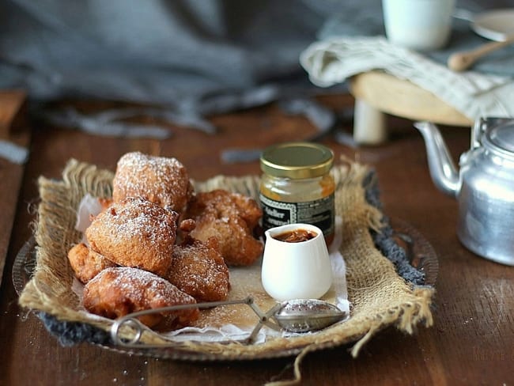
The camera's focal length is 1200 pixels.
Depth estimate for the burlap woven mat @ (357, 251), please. approximately 102.6 centimeters
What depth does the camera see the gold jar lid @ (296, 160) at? approximately 101.4 centimeters
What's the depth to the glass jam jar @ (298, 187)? approximately 101.0 centimeters
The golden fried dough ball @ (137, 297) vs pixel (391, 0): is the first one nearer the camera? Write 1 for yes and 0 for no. 1
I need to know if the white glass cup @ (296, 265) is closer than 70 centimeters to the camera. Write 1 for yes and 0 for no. 0
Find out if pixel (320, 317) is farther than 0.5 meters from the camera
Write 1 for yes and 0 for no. 1
